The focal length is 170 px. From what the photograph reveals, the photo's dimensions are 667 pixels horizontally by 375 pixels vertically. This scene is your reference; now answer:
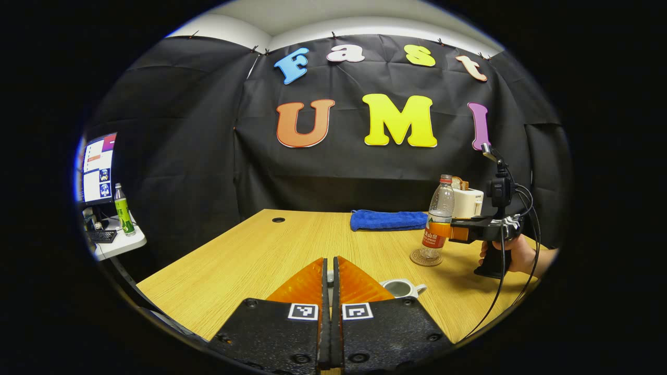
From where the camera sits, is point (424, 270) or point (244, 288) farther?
point (424, 270)

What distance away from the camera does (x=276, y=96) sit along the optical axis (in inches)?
29.33

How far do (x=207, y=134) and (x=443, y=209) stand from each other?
3.131ft

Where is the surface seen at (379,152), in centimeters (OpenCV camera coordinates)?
(20.2, -19.3, 69.0)

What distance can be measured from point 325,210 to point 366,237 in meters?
0.320

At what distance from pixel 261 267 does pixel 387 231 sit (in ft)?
1.371

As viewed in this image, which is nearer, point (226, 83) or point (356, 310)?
point (356, 310)

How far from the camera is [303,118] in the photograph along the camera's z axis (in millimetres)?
738

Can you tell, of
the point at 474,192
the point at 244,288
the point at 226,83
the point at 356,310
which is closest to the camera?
the point at 356,310

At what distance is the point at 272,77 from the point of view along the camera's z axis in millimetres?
720

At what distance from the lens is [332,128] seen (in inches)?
28.24

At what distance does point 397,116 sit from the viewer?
64.7 centimetres

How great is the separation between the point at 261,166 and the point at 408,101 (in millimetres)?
806

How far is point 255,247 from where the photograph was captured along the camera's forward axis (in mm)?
401

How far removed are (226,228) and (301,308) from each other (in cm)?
87.6

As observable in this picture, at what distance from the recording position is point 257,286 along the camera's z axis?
0.799ft

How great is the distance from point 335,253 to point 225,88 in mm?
1033

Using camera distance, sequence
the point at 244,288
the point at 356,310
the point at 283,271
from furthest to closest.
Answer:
the point at 283,271, the point at 244,288, the point at 356,310

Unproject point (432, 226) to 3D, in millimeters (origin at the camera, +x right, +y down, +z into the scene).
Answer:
(218, 86, 313)

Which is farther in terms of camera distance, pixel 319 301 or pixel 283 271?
pixel 283 271

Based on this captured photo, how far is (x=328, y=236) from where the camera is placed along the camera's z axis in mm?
503

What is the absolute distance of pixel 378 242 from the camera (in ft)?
1.504

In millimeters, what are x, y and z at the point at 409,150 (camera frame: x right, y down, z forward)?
(338, -209, 662)
